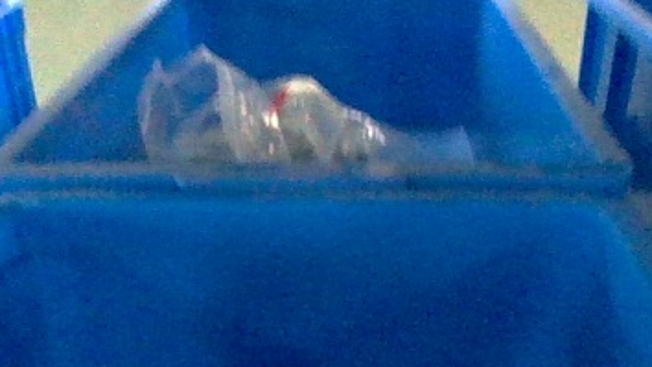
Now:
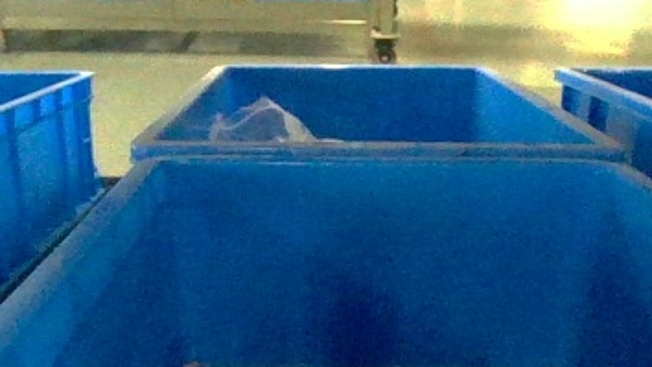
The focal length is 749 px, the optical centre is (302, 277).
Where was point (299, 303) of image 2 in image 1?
out of view
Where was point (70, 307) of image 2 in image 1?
out of view
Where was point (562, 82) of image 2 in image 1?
[588, 0]
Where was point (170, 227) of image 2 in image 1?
[26, 287]
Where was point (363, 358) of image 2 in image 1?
out of view
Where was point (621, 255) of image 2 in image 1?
[605, 345]
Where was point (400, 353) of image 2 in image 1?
out of view
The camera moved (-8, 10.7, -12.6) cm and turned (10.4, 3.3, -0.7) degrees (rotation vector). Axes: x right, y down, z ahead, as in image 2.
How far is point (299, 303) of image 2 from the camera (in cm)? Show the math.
Match in image 1: out of view, so can't triangulate
Estimated depth ≈ 52.6 cm
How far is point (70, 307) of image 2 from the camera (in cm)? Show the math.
Match in image 1: out of view, so can't triangulate
Estimated depth ≈ 31.9 cm
